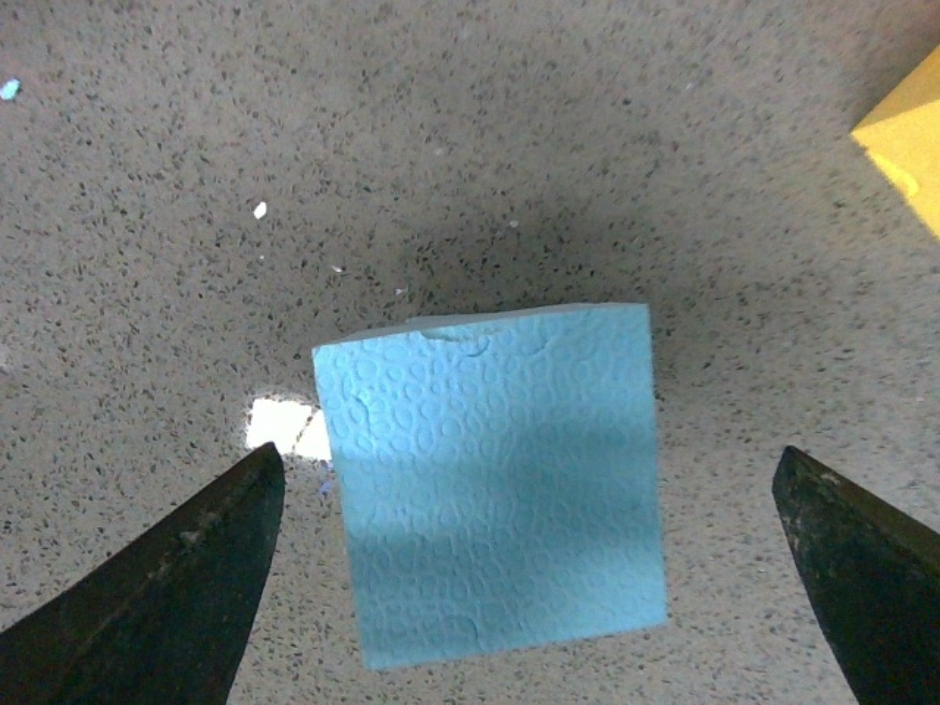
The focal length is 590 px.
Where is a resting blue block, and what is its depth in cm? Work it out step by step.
Pixel: (494, 436)
Edge pixels: (477, 316), (526, 646)
Span in pixels = √((526 - 477)² + (646 - 316)²) = 334 px
True span ≈ 5.9 cm
Distance = focal length × true span / span in pixels = 590 × 5.9 / 334 = 10.4 cm
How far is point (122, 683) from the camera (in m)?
0.06
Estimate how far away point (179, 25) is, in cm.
19.7
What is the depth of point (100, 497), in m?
0.21
